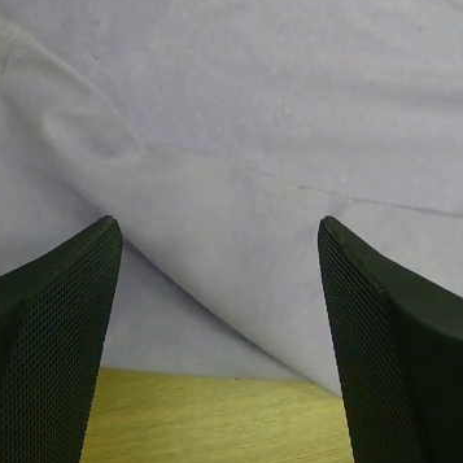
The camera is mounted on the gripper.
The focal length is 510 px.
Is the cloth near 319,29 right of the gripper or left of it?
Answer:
right
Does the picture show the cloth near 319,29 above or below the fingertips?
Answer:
above
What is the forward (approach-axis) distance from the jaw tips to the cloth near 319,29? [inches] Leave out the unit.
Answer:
5.6
